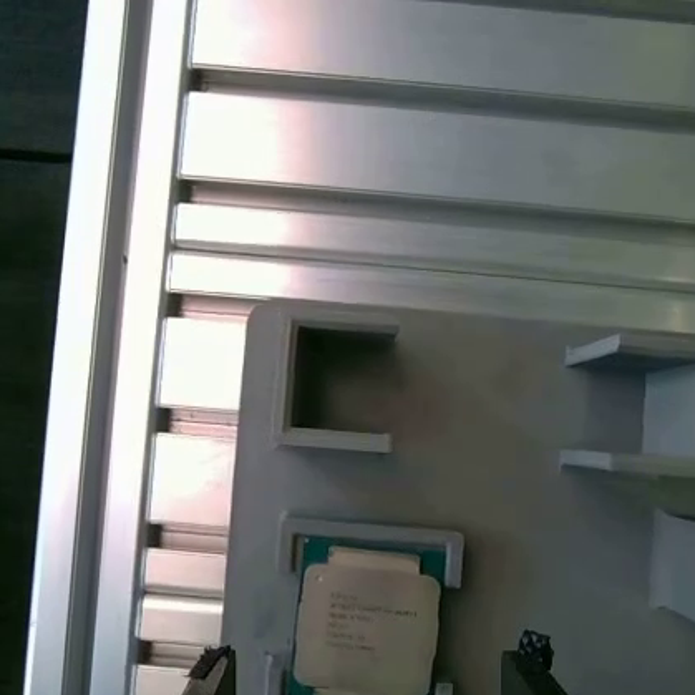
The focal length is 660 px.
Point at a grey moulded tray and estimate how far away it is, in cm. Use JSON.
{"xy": [659, 390], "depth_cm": 20.9}
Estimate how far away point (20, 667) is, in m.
1.044
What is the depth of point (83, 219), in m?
0.227
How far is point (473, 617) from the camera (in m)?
0.218
